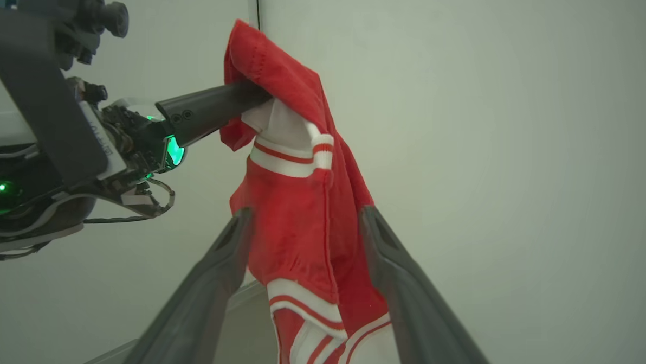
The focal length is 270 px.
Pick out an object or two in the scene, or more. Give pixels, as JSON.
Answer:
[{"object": "garment", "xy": [302, 246]}]

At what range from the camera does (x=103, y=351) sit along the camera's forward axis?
54.7 centimetres

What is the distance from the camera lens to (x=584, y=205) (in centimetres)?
34.6

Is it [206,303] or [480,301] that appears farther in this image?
[480,301]

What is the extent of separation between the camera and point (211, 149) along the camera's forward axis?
704mm

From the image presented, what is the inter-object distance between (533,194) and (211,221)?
2.342 ft

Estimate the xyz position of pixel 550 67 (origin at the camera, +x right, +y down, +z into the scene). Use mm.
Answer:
(303, -153, 357)

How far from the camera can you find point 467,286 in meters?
0.469

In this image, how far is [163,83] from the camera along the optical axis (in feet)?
2.006

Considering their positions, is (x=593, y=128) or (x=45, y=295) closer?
(x=593, y=128)

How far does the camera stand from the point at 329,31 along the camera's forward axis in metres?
0.609

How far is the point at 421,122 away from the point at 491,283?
0.310m

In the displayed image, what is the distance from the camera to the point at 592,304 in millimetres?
345

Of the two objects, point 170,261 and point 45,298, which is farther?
point 170,261

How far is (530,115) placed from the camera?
14.92 inches

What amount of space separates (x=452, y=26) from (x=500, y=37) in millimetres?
75

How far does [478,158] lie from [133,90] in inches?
27.42

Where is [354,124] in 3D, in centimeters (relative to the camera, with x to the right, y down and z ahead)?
(6.8, -12.6, 60.0)
